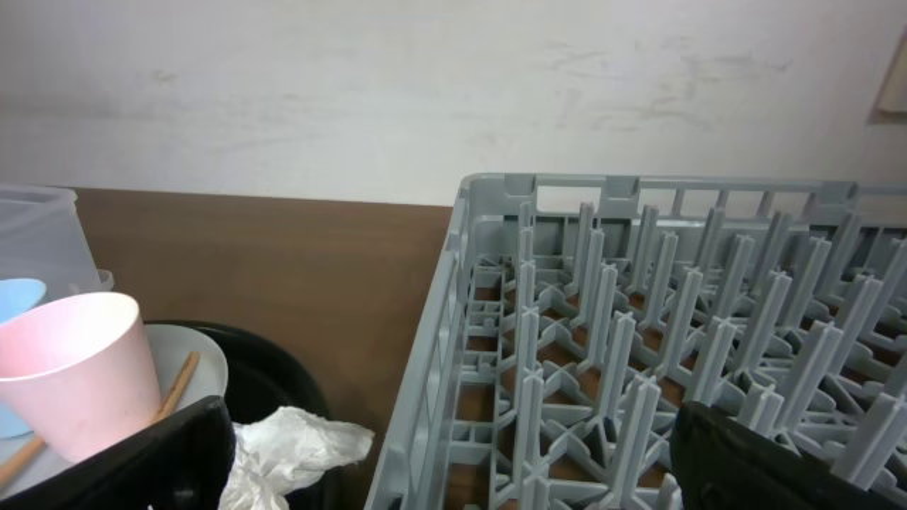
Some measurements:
Prompt: Quick one: lateral offset from the jaws to the light-blue cup?
1: 287 mm to the right
2: 287 mm to the left
Response: 2

Prompt: Gripper needs to go left or right to reach the plate at [175, 340]?
1: left
2: right
Response: 1

Prompt: Robot, how far are your fingertips from the chopstick at [180, 381]?
1: 188 mm
2: 112 mm
3: 67 mm
4: 314 mm
Response: 4

